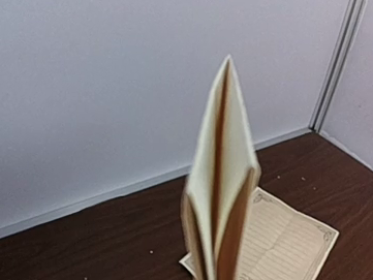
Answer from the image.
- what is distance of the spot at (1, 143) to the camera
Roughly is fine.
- around 46 cm
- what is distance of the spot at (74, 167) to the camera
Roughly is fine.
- around 56 cm
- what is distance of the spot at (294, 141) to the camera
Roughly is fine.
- around 86 cm
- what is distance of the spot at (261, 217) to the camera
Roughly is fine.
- around 61 cm
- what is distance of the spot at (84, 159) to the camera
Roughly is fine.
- around 56 cm
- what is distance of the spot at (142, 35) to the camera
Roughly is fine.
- around 52 cm
